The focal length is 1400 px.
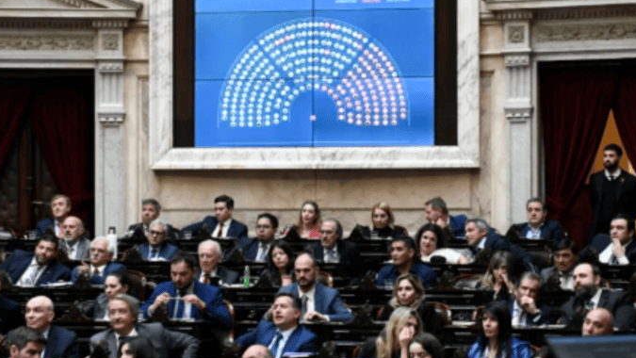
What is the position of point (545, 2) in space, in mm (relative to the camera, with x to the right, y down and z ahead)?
(2430, -1891, 14913)

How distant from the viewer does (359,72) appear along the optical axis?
1548 cm

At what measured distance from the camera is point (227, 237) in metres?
13.9

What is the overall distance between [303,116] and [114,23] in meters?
2.41

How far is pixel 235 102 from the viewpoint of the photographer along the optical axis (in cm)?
1571

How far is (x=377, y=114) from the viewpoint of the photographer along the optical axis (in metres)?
15.5

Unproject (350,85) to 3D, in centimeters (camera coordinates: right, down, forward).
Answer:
(37, -104, 1551)

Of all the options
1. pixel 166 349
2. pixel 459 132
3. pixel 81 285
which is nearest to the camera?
pixel 166 349

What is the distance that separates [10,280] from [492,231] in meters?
4.53

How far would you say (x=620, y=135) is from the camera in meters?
15.4

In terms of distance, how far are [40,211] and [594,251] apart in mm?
7330

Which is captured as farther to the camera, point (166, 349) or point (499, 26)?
point (499, 26)

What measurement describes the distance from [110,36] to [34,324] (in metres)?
6.95

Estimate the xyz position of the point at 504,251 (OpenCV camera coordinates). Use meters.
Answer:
(1.53, 0.59, 11.45)

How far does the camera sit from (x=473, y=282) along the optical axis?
1159 cm

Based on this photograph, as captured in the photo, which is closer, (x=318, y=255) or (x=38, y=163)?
(x=318, y=255)

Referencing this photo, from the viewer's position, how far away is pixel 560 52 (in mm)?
15177

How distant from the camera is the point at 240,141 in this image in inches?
618

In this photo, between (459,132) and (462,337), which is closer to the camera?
(462,337)

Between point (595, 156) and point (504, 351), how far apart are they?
7.74 meters

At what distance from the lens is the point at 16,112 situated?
16.5 meters

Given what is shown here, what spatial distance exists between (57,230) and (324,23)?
12.3 feet

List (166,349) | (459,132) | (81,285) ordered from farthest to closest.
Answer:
1. (459,132)
2. (81,285)
3. (166,349)
